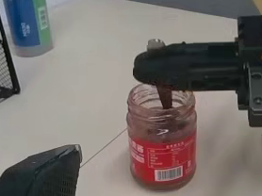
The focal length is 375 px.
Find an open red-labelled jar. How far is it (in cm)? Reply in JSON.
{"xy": [163, 141], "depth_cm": 29.4}
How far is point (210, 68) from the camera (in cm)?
24.6
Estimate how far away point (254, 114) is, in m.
0.21
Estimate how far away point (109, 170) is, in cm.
34.7
